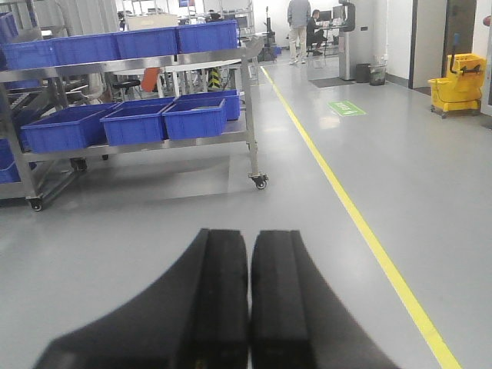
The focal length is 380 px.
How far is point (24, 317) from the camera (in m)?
1.492
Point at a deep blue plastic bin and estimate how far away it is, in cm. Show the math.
Pixel: (93, 48)
Opposite edges: (55, 52), (117, 45)
Apparent size = √((117 − 55)² + (52 − 45)²) = 62 px
Actual size ≈ 36.6 cm
Distance from the camera = focal length × actual size ÷ apparent size = 380 × 36.6 ÷ 62 = 224.3 cm
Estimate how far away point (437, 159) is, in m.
2.638
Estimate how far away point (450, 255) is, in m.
1.616
